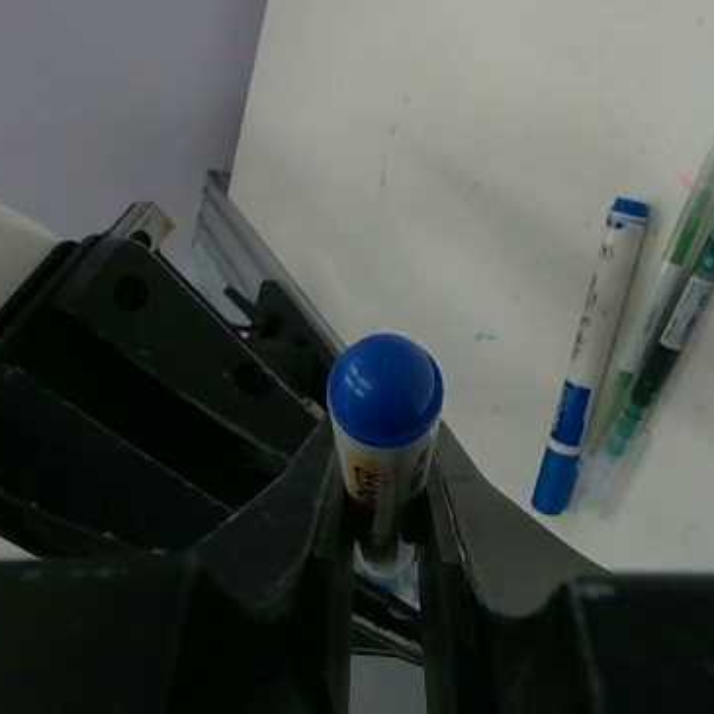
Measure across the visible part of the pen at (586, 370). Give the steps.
Real span ~ 14.2 cm
Edge pixels: (548, 514), (632, 200)
Apparent span = sqrt((632 - 548)**2 + (514 - 200)**2) = 325 px
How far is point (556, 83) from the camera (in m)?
0.358
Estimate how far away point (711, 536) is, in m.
0.284
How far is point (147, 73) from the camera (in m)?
0.692
